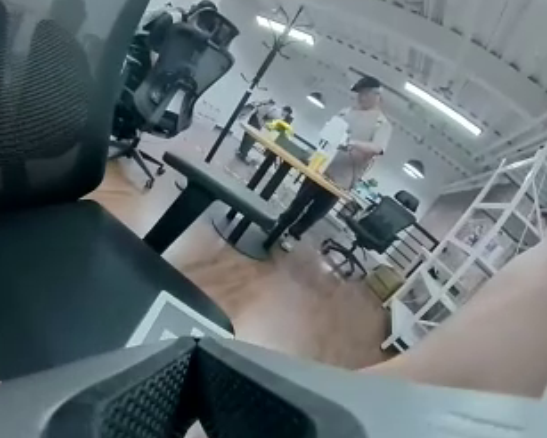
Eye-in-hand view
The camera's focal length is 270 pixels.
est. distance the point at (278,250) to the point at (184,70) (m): 1.5
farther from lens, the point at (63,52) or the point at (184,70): point at (184,70)
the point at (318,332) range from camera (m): 1.7
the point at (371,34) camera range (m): 3.6
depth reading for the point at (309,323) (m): 1.7
